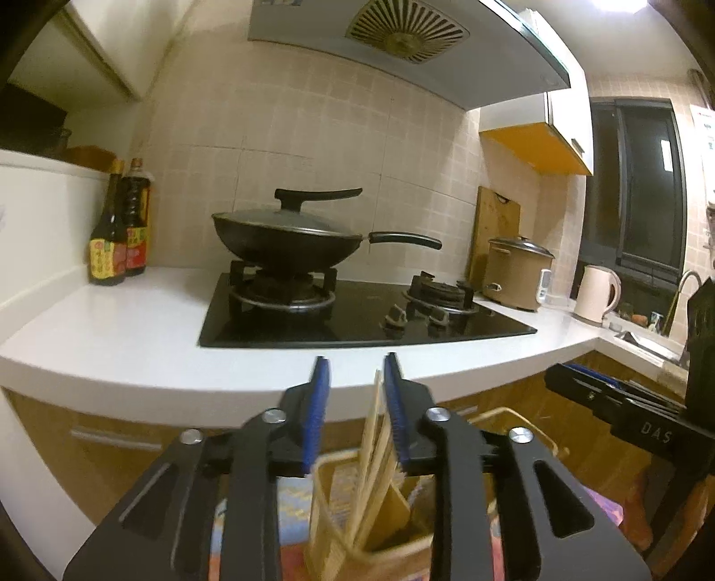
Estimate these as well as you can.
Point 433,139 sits 880 millimeters from the camera.
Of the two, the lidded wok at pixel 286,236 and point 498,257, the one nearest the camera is the lidded wok at pixel 286,236.
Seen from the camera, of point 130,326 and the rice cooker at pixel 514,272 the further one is the rice cooker at pixel 514,272.
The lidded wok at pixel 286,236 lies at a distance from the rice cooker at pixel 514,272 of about 780 millimeters.
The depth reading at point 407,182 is 892 millimeters.
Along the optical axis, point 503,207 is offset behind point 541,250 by 289 millimeters.
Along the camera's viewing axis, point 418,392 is 93 millimeters out.
